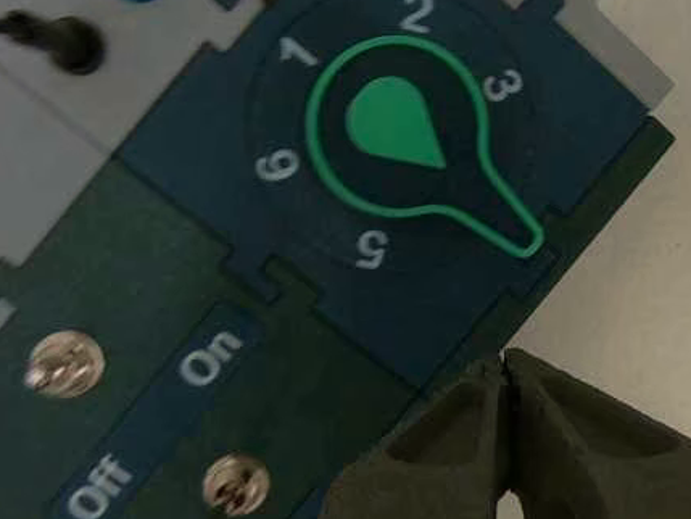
> What's the camera's distance to the knob at [397, 129]? Reply in plain English. Answer absent if you can't see it.
Its depth is about 6.3 inches.
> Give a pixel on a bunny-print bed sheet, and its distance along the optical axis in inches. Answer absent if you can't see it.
absent
